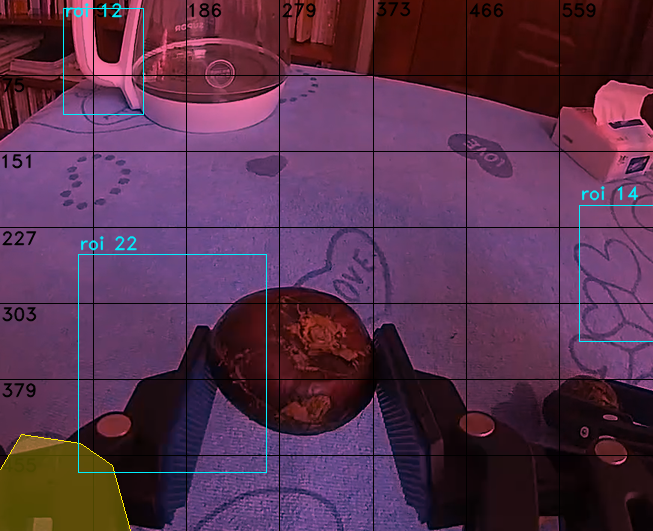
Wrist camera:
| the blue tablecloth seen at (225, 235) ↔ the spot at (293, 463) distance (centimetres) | 14.9 |
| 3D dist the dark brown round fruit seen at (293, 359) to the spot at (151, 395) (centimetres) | 3.2 |
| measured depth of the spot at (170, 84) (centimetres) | 34.4 |
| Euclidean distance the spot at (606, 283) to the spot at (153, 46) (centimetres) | 40.9 |
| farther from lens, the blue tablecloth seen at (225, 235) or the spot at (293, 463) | blue tablecloth seen at (225, 235) |
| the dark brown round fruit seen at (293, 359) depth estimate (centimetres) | 10.1 |
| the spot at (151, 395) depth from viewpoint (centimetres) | 9.0 |
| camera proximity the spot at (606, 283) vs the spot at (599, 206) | spot at (606, 283) |
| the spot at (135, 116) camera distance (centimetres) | 36.9 |
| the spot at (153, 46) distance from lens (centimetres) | 33.4 |
